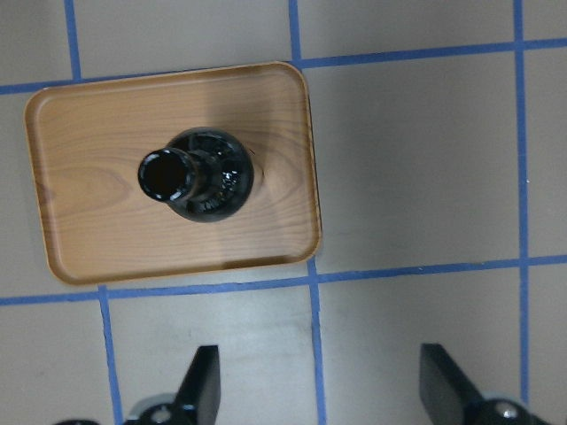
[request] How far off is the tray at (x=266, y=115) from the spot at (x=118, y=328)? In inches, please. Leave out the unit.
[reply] 11.8
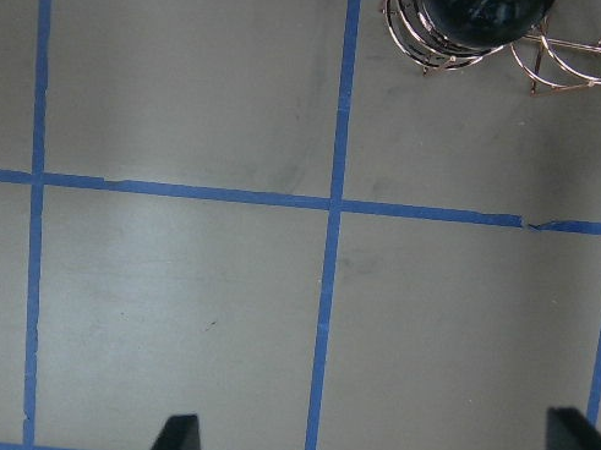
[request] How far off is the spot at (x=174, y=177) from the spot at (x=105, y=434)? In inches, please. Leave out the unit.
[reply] 9.2
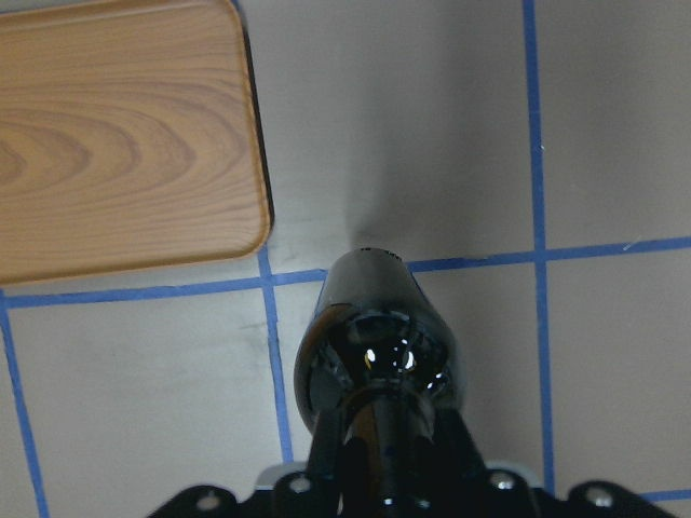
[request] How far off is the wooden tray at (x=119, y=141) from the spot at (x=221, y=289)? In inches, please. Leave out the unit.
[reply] 6.0
